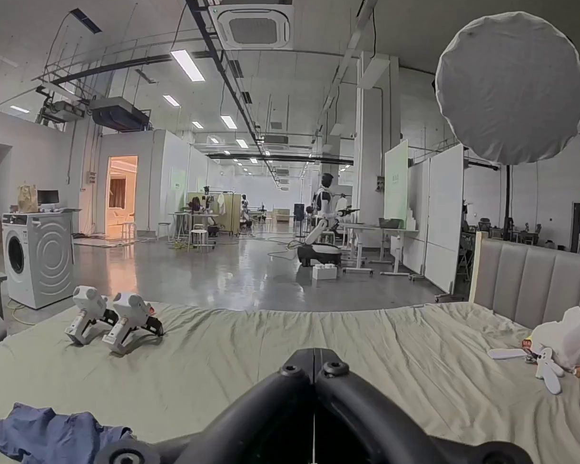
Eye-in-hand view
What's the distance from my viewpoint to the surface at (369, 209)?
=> Roughly 229.4 inches.
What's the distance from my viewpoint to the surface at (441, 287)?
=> Roughly 115.4 inches.
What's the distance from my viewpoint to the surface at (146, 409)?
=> Roughly 18.6 inches.
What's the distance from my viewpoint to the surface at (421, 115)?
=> Roughly 237.2 inches.
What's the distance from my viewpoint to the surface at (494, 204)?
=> Roughly 290.2 inches.
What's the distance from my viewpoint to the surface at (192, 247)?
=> Roughly 224.0 inches.
